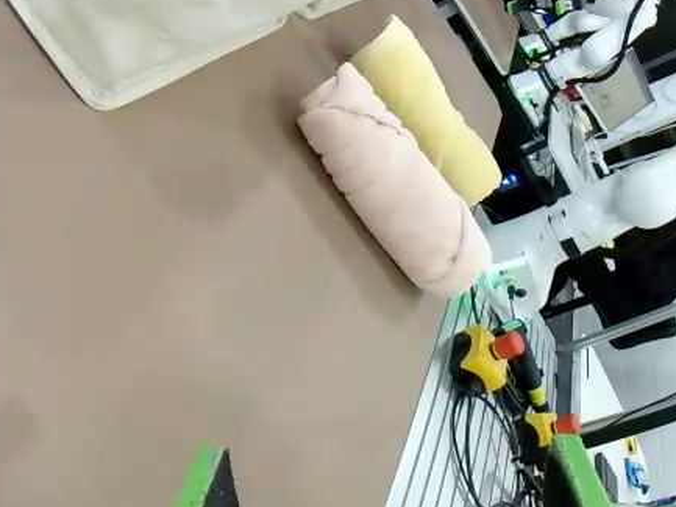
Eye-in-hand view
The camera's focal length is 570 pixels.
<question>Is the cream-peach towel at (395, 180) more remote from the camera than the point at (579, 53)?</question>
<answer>No</answer>
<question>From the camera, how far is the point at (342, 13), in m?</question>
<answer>0.650 m</answer>
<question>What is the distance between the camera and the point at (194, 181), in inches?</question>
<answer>13.9 in</answer>
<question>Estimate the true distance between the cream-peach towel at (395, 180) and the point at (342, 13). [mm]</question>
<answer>311 mm</answer>
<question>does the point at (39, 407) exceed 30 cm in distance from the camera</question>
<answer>No</answer>
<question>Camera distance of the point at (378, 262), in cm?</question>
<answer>48.6 cm</answer>
